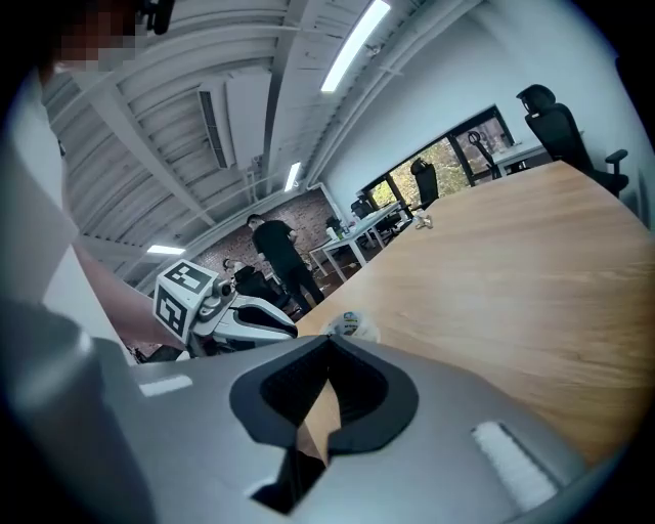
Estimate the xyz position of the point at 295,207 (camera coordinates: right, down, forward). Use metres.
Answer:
(-1.063, -1.628, 4.582)

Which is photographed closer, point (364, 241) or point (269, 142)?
point (269, 142)

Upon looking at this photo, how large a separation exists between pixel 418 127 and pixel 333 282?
3123mm

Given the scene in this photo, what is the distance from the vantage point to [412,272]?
1.235ft

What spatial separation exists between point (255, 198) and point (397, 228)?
3.478 meters

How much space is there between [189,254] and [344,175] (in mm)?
4699

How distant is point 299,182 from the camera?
4391 millimetres

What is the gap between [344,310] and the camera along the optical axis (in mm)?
407

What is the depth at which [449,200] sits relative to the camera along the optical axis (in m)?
0.710

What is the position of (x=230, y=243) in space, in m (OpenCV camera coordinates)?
(-2.749, -0.470, 3.871)

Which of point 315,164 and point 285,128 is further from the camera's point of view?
point 315,164

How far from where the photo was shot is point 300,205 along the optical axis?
15.207 ft

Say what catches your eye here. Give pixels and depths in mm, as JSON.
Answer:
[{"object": "tape", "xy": [352, 325], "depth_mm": 275}]

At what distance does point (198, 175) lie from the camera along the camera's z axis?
192.0 centimetres

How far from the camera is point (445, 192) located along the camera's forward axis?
7.593 feet

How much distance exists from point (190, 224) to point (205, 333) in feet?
13.766

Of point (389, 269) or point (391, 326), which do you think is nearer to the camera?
point (391, 326)

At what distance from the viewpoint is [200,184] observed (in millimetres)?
2138
